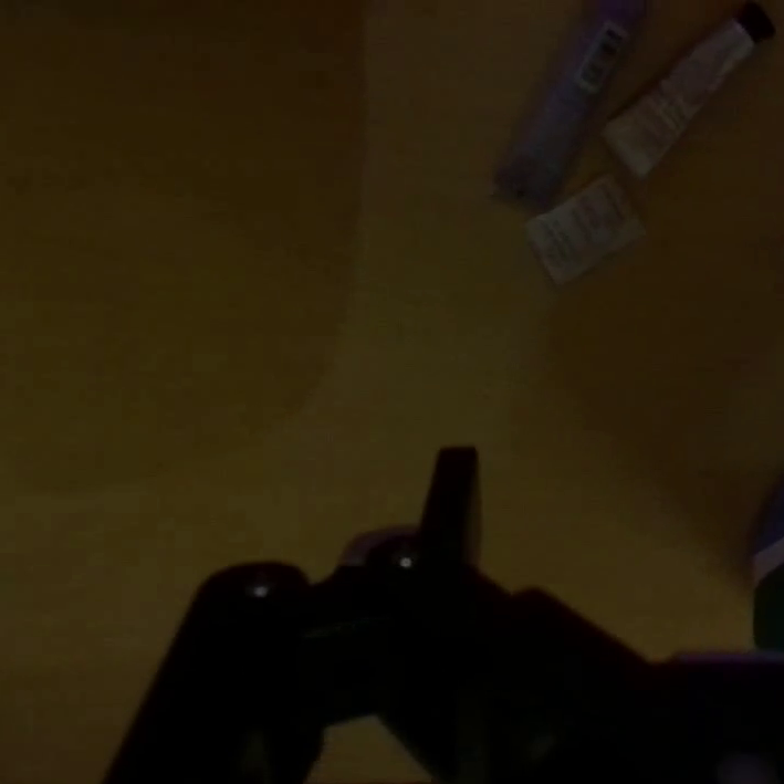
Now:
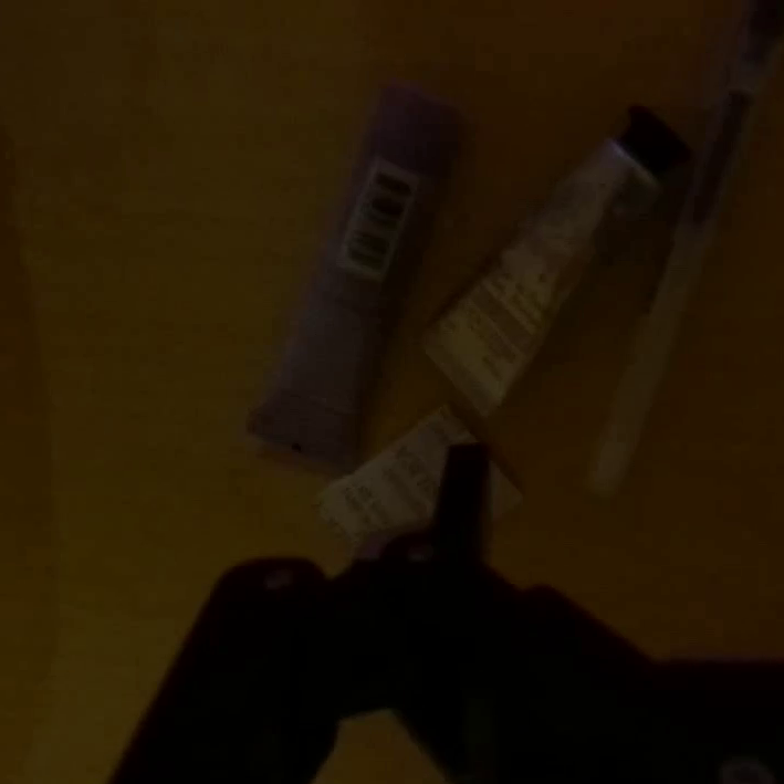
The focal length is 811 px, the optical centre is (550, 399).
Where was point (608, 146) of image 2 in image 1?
[731, 22]
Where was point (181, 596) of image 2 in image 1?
[433, 284]
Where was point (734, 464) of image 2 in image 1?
[765, 217]
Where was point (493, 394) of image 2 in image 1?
[644, 166]
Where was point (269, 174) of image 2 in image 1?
[526, 20]
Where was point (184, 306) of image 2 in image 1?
[462, 100]
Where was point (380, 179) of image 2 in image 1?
[608, 32]
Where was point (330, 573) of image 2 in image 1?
[525, 273]
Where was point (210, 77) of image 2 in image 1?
out of view
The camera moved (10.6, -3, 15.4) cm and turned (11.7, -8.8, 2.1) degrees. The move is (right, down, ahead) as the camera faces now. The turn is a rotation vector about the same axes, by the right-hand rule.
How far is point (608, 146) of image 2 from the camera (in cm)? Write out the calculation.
Same point in image 1: (731, 22)
Lens distortion: small
Corrected for the turn = (731, 22) rotated by (-11.7, 8.8, -2.1) degrees = (839, 188)
Disparity in x = 839 - 608 = 231 px
Pixels from centre = 839 - 550 = 289 px
Depth = (focal length × move right - pixels from centre × move ahead) / disparity = (811 × 10.6 - 289 × 15.4) / 231 = (8596.6 - 4450.6) / 231 = 4146 / 231 = 17.9 cm
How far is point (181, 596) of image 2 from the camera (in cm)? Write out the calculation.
Same point in image 1: (433, 284)
Lens distortion: small
Corrected for the turn = (433, 284) rotated by (-11.7, 8.8, -2.1) degrees = (558, 453)
Disparity in x = 558 - 181 = 377 px
Pixels from centre = 558 - 550 = 8 px
Depth = (focal length × move right - pixels from centre × move ahead) / disparity = (811 × 10.6 - 8 × 15.4) / 377 = (8596.6 - 123.2) / 377 = 8473.4 / 377 = 22.5 cm
